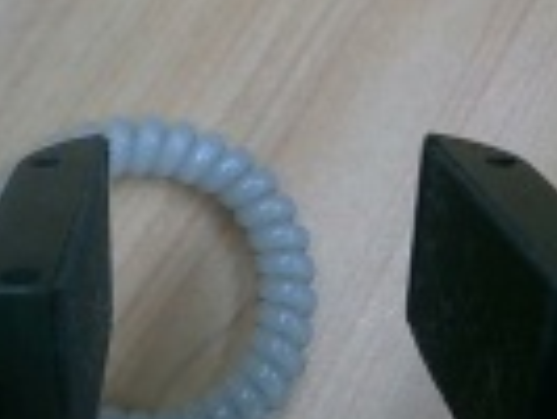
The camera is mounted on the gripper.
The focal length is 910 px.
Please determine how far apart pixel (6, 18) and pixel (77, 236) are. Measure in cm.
approx. 6.8 cm
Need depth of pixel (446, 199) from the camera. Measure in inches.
approx. 4.0 in
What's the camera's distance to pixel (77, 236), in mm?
approx. 86 mm
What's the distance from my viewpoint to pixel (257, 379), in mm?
approx. 133 mm
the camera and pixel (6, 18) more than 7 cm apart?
yes
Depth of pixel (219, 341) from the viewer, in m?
approx. 0.139 m
